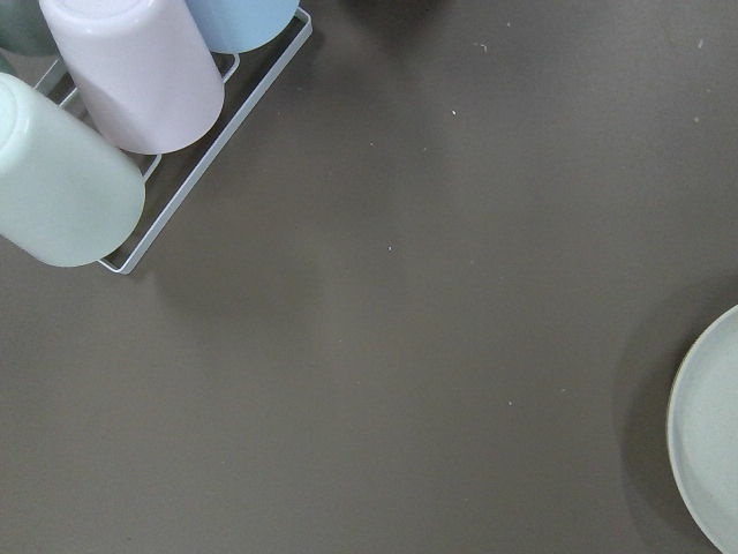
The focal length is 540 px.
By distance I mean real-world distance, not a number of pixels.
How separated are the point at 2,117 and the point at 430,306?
26.8 centimetres

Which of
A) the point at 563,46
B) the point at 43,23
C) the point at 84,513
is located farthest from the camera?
the point at 563,46

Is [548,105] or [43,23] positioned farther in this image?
[548,105]

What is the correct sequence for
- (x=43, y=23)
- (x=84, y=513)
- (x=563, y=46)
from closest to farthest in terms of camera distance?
(x=43, y=23)
(x=84, y=513)
(x=563, y=46)

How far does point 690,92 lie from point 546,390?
0.814ft

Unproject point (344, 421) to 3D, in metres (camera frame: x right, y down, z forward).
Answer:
(-0.018, 0.099, 0.375)

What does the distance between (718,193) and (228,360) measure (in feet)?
1.237

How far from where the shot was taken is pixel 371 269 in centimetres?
38.5

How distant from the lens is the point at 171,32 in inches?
9.83

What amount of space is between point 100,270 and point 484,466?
0.304 metres

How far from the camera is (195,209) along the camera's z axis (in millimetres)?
386

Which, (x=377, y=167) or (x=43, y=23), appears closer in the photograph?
(x=43, y=23)

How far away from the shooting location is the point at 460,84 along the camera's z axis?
39.8 cm

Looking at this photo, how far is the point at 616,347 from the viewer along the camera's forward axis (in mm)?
383

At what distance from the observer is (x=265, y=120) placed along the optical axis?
393 millimetres

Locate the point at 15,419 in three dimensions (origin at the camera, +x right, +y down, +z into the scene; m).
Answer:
(-0.246, 0.097, 0.371)

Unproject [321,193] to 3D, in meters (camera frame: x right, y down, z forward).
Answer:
(-0.035, -0.063, 0.389)

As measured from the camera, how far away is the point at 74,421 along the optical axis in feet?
1.219

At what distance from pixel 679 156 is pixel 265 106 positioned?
30.8 cm

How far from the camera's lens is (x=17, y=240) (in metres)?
0.268

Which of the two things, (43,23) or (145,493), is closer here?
(43,23)

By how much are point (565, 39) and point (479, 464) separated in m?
0.318

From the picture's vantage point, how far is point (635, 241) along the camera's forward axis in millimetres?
390
